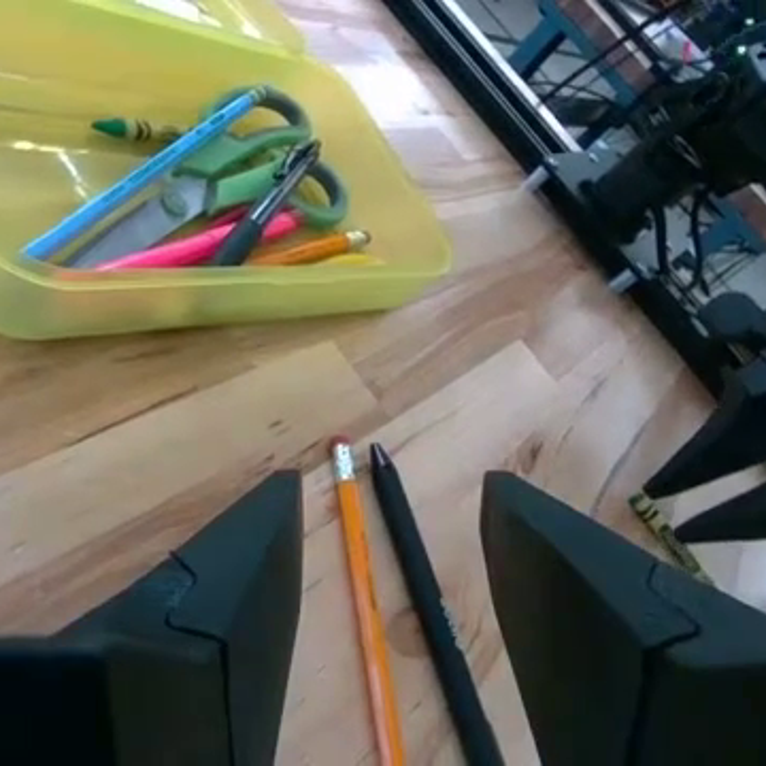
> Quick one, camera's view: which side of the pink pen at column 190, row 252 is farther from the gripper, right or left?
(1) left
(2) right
1
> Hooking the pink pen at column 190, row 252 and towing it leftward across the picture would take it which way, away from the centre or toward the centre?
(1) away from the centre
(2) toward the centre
1
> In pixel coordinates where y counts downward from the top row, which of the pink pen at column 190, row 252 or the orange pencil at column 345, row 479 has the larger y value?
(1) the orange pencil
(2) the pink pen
1
